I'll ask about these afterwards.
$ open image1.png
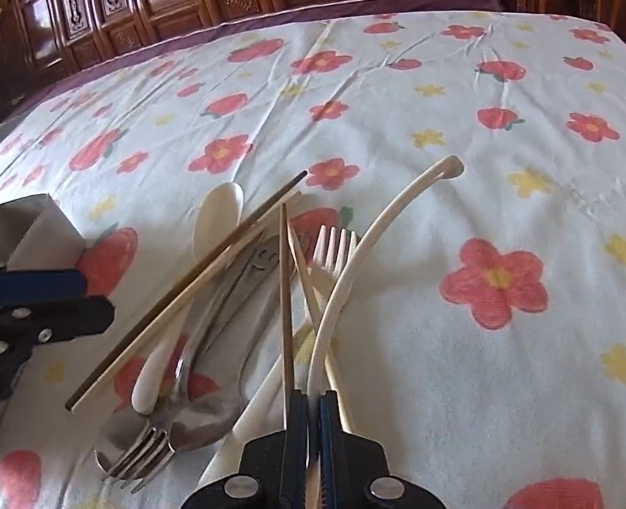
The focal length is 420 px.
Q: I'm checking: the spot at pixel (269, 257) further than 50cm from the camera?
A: no
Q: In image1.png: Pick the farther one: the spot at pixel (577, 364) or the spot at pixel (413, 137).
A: the spot at pixel (413, 137)
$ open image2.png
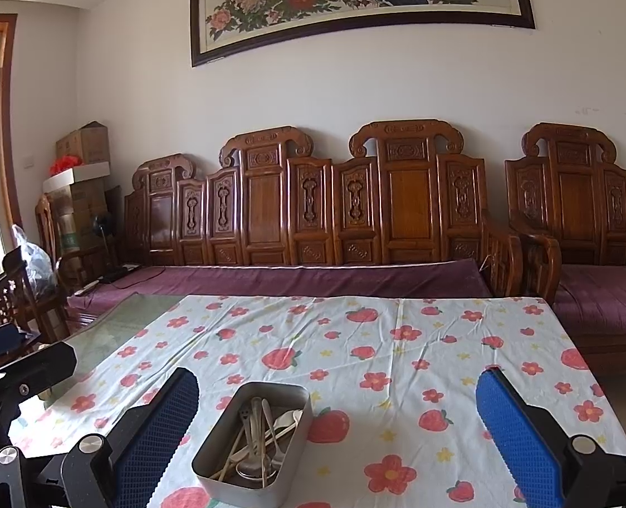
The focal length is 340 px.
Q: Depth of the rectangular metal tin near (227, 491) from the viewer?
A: 33.7cm
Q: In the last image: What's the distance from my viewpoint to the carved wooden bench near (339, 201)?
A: 157.7cm
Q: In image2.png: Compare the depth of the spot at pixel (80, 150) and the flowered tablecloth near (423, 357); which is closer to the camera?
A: the flowered tablecloth near (423, 357)
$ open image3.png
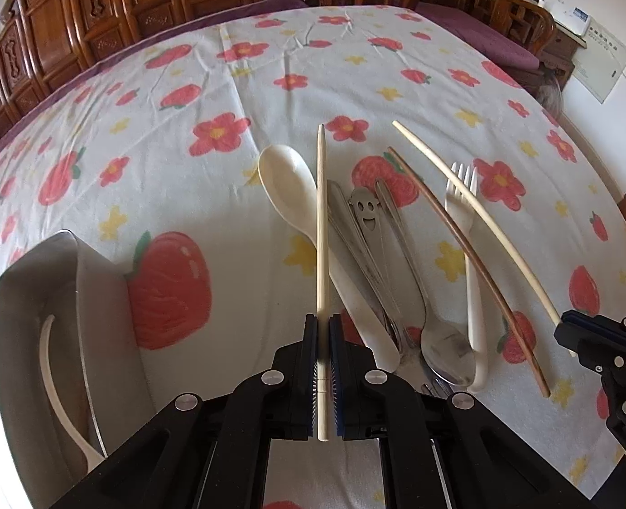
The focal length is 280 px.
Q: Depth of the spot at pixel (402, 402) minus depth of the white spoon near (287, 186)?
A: -10.7cm
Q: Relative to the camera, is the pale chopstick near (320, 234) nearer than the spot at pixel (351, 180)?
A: yes
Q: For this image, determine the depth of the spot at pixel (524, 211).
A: 17.9cm
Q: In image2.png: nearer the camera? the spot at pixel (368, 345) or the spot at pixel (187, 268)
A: the spot at pixel (368, 345)
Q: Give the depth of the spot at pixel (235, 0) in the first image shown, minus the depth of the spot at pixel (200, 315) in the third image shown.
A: 99.3cm
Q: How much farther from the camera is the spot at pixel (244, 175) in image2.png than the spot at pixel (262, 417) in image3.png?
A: 165.6cm
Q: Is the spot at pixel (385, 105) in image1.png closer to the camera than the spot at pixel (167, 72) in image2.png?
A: yes
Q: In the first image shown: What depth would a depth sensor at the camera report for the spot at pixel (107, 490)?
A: 16.7cm
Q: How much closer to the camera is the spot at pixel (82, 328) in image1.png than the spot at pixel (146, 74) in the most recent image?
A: 12.5cm
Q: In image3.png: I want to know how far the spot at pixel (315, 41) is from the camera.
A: 29.3cm
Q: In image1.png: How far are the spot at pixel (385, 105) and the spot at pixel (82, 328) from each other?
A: 28.8cm
